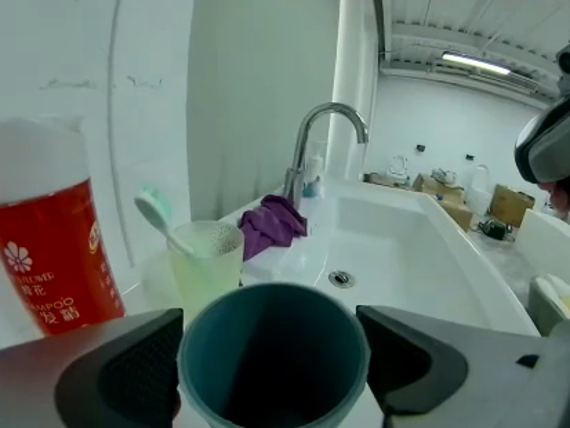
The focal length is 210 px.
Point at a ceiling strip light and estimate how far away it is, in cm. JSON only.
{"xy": [449, 55], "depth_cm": 241.7}
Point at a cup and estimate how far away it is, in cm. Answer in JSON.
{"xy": [209, 274], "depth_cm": 18.0}
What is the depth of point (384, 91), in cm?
393.7
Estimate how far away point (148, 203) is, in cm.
10.9
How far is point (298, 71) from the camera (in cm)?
82.6
